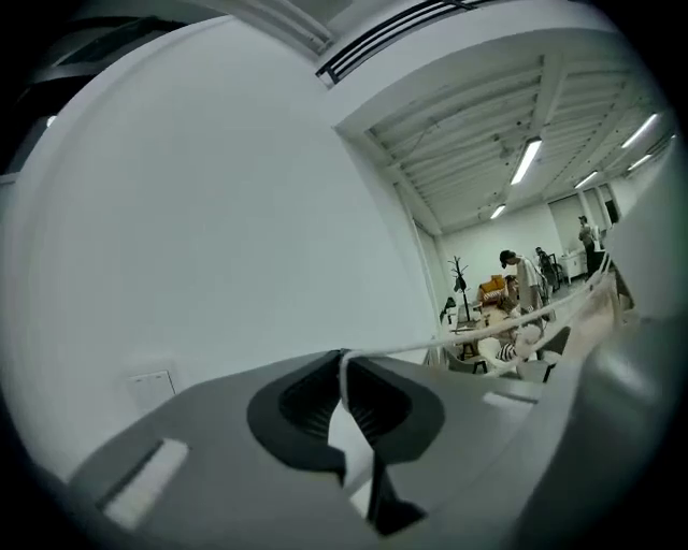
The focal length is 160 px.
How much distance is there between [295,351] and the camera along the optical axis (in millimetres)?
357

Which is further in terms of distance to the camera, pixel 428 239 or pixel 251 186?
pixel 428 239

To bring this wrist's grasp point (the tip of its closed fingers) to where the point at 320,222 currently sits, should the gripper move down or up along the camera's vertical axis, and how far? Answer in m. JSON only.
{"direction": "up", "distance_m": 0.221}

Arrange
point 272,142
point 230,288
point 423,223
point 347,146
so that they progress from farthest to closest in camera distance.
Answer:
point 423,223
point 347,146
point 272,142
point 230,288

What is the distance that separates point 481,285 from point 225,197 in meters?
6.255

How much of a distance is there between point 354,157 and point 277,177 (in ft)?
2.629

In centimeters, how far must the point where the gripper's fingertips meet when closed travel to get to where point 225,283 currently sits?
29.8

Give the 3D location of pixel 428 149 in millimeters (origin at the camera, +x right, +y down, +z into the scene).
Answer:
(1013, -1387, 1469)

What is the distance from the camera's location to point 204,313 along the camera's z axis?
0.798 feet

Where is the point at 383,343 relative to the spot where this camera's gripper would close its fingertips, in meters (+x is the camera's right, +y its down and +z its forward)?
(0.178, 0.260, 0.541)

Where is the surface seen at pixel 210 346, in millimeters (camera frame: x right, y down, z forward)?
(-236, 139, 233)

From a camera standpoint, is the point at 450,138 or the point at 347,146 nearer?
the point at 347,146

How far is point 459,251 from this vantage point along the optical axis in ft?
15.244

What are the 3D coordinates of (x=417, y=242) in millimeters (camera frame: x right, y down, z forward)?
(863, -316, 1689)

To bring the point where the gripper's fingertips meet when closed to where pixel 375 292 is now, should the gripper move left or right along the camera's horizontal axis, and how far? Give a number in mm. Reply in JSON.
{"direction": "right", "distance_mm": 151}

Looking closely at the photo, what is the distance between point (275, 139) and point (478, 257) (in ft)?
19.797

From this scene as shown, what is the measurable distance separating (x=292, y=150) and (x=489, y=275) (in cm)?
614.1

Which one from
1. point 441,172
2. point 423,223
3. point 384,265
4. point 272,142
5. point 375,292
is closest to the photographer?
point 272,142

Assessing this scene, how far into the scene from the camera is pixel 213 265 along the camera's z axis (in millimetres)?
276

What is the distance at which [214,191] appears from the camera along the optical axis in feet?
0.983

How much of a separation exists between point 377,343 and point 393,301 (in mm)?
288

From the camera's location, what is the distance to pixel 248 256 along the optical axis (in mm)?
338

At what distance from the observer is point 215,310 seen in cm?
25.9

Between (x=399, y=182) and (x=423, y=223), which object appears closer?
(x=399, y=182)

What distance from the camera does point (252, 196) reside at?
14.76 inches

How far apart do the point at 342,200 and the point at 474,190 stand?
3.534m

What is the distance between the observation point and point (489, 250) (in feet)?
13.285
